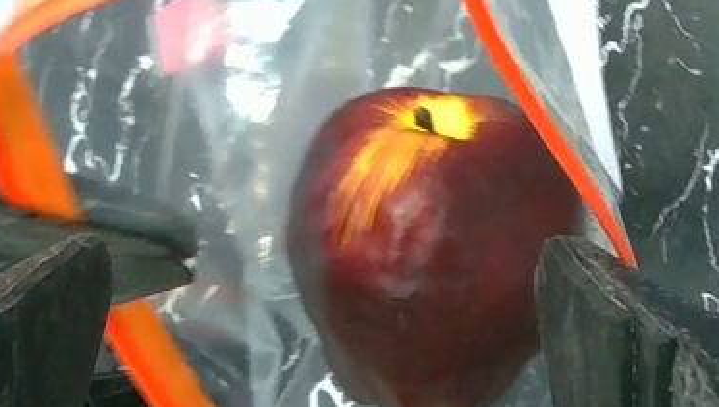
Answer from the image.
From the camera, how far is the surface at (x=413, y=346)? Use inches. Answer in JSON.
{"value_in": 7.3}
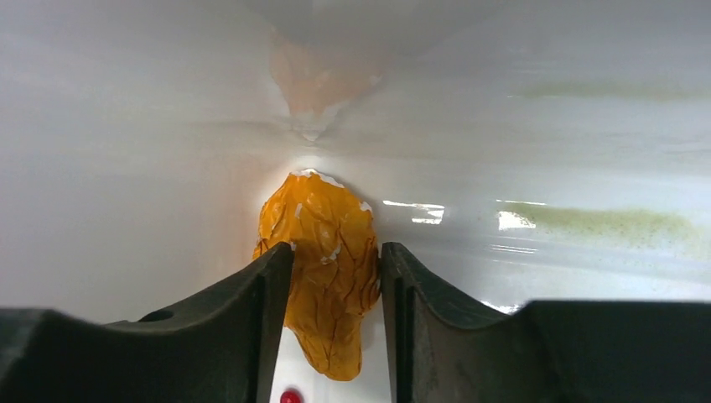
From the camera, how far is the surface at (x=386, y=382)? Use inches. Answer in JSON.
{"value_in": 6.6}
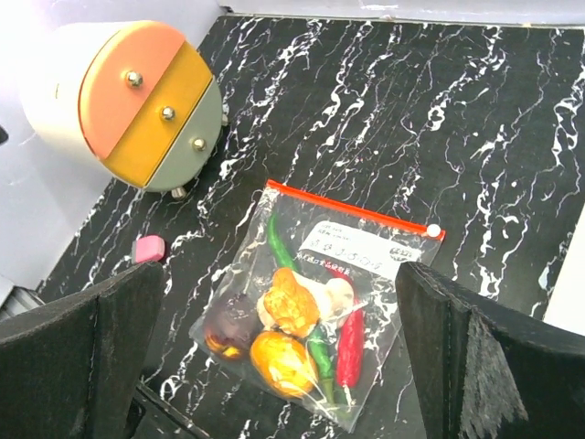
From the camera, how far is the surface at (x=136, y=150)? Use inches. Answer in JSON.
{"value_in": 22.2}
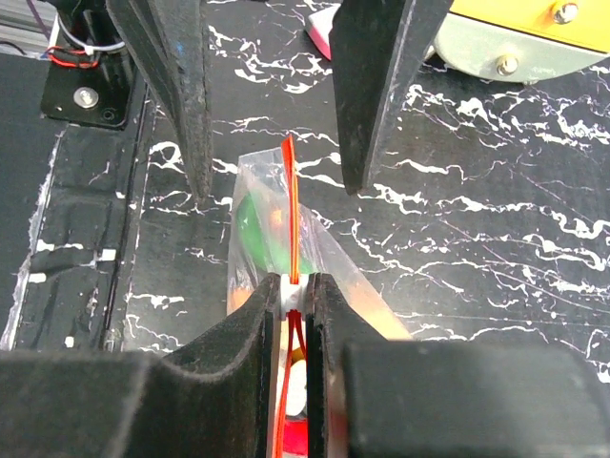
From the camera, how far is the surface at (x=130, y=315)? Use inches. Answer in JSON.
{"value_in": 13.6}
